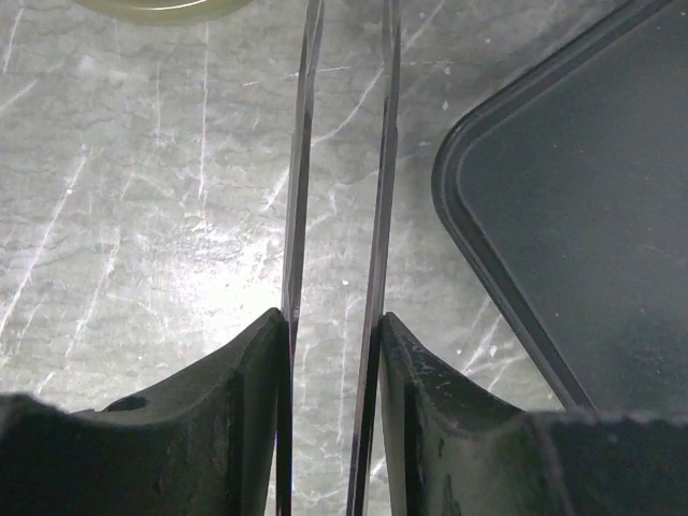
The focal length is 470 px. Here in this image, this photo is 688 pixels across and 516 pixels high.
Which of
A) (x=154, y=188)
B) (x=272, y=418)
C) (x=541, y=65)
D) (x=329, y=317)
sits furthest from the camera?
(x=329, y=317)

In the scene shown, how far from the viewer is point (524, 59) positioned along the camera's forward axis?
0.721ft

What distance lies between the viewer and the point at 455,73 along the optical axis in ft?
0.73

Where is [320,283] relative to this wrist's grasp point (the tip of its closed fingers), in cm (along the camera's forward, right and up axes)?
(10.7, -0.9, 0.4)

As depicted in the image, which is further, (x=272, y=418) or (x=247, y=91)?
(x=247, y=91)

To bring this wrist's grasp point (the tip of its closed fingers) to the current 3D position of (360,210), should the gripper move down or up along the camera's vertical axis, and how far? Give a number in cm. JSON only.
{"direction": "up", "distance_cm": 4.3}

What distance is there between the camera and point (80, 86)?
0.23m

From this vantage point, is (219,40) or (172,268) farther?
(172,268)

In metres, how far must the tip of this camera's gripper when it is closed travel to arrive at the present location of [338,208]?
0.10

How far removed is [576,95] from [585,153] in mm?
29

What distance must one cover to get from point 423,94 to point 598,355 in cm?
18.0

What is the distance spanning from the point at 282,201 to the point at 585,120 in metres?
0.16

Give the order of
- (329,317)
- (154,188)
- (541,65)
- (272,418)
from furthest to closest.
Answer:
(329,317)
(154,188)
(541,65)
(272,418)

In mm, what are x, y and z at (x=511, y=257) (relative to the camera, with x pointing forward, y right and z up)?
(248, 90, 0)

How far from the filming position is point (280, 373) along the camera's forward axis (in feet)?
0.43

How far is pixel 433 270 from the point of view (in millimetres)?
253

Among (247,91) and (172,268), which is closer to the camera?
(247,91)

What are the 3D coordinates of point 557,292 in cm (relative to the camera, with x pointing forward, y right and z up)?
(25.5, 11.9, -1.9)

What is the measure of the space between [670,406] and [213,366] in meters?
0.30

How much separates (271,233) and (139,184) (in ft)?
0.24

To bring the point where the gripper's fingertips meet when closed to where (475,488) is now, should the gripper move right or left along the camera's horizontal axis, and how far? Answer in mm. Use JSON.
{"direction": "right", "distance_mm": 17}

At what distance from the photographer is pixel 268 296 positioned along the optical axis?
25.9 centimetres

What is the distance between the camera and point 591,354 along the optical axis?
0.874ft

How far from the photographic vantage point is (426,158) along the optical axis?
235 mm

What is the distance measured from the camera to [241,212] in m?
0.24

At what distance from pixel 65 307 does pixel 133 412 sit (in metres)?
0.23

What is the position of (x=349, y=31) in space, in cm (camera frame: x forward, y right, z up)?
(21.7, 0.3, 10.6)
